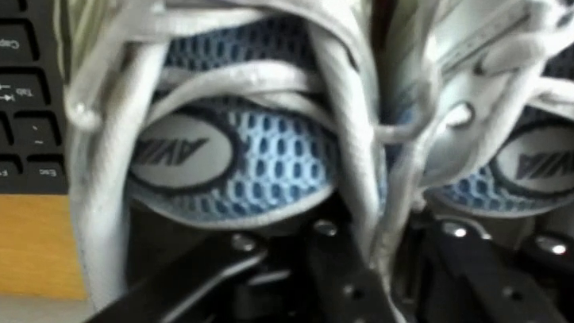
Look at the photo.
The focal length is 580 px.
The surface at (136, 92) lies at roughly 11.6 cm from the camera.
The surface at (13, 90) lies at roughly 20.6 cm from the camera.
The scene depth at the surface at (536, 140) is 13.8 cm.
